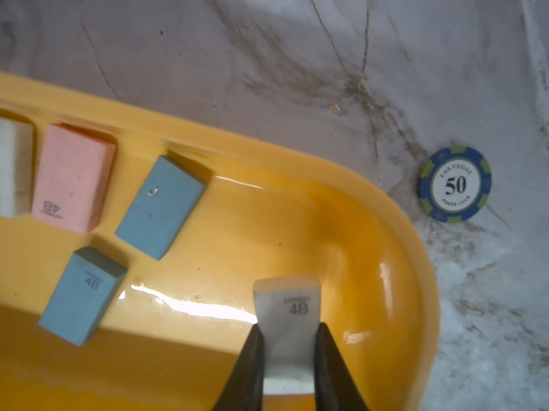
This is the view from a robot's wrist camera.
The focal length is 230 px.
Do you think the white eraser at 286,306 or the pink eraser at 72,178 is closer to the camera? The white eraser.
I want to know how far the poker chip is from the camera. Estimated at 12.6 centimeters.
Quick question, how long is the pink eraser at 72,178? I make the pink eraser at 72,178 about 4.5 centimeters.
